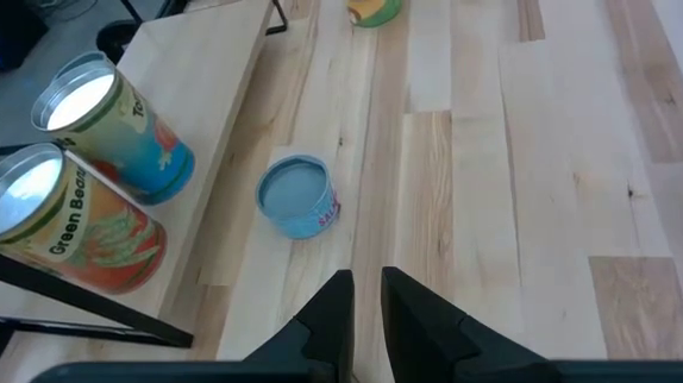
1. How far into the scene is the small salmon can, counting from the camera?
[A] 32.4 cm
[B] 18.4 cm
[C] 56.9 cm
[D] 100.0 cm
A
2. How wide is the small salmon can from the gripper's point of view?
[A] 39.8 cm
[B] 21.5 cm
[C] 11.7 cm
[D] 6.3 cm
D
